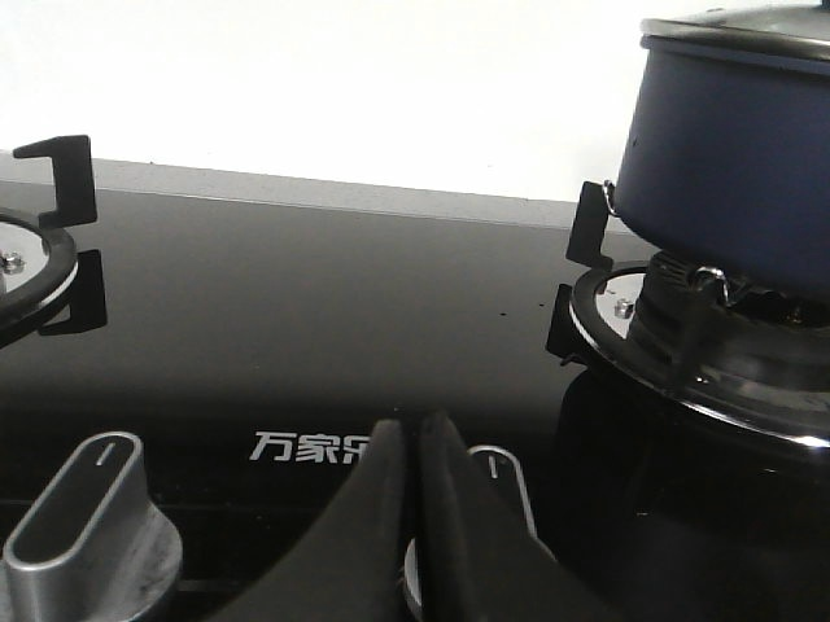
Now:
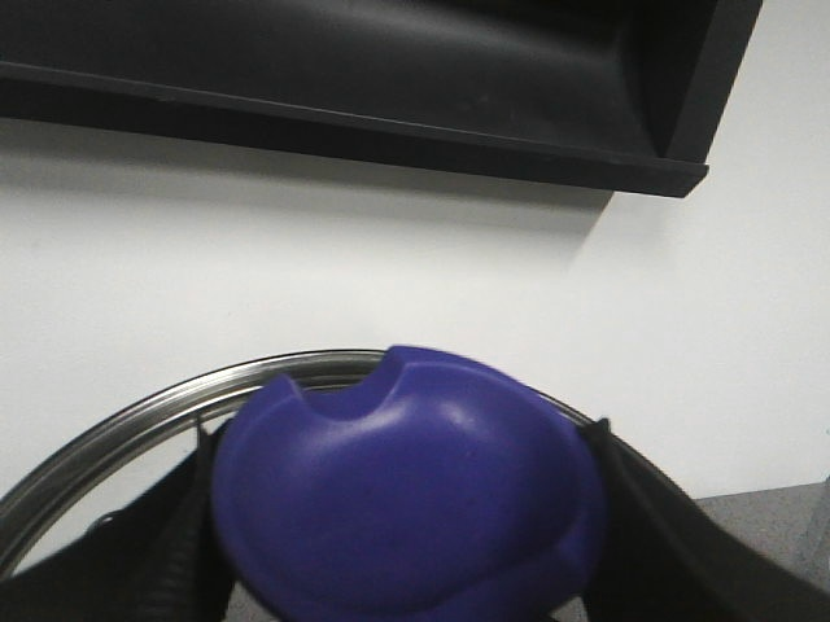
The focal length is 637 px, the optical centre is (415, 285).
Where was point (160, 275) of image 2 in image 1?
out of view
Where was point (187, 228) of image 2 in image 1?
out of view
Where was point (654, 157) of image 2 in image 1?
out of view
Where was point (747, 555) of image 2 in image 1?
on the gripper
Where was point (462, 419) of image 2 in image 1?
out of view
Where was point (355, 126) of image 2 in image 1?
out of view
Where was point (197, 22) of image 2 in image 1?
out of view
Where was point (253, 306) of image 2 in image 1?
out of view
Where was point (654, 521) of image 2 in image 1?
on the gripper
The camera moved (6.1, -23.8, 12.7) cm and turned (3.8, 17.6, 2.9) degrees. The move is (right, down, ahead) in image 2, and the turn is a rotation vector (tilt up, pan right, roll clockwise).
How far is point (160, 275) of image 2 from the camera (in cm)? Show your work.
Same point in image 1: out of view, so can't triangulate
Estimated depth: about 37.2 cm
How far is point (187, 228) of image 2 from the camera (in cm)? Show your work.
Same point in image 1: out of view, so can't triangulate
Estimated depth: about 37.0 cm
